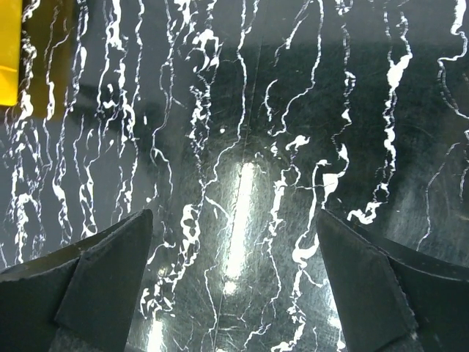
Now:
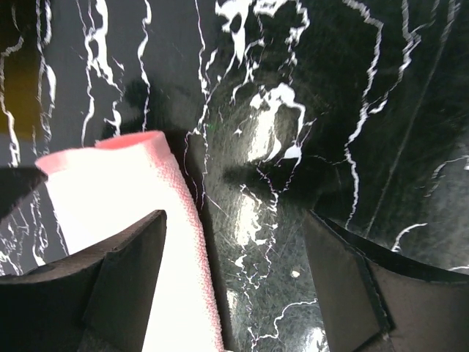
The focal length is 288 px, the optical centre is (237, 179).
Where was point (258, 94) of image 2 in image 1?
[196, 37]
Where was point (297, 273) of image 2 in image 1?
[223, 130]
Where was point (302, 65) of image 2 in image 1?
[214, 19]
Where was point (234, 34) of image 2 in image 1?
[183, 11]
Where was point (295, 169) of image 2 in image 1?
[216, 70]
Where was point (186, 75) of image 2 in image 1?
[161, 35]
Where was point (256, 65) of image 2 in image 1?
[194, 23]
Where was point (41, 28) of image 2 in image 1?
[80, 27]
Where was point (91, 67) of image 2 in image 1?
[108, 42]
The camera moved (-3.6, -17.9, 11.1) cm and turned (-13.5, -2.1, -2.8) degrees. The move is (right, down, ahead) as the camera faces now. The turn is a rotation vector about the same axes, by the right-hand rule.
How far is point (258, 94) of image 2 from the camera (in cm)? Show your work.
In image 1: (196, 37)
Lens distortion: small
Without the rotation = (196, 37) rotated by (13.5, 2.1, 2.8) degrees = (211, -62)
Shift in y = -62 − 94 = -156 px
Pixels from centre = -62 − 179 = -241 px
Depth = (focal length × move down − pixels from centre × move ahead) / shift = (288 × (-17.9) − (-241) × 11.1) / (-156) = (-5155.2 − (-2675.1)) / (-156) = -2480.1 / (-156) = 15.9 cm
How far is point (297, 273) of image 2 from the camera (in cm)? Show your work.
In image 1: (223, 130)
Lens distortion: small
Without the rotation = (223, 130) rotated by (13.5, 2.1, 2.8) degrees = (237, 56)
Shift in y = 56 − 273 = -217 px
Pixels from centre = 56 − 179 = -123 px
Depth = (focal length × move down − pixels from centre × move ahead) / shift = (288 × (-17.9) − (-123) × 11.1) / (-217) = (-5155.2 − (-1365.3)) / (-217) = -3789.9 / (-217) = 17.5 cm
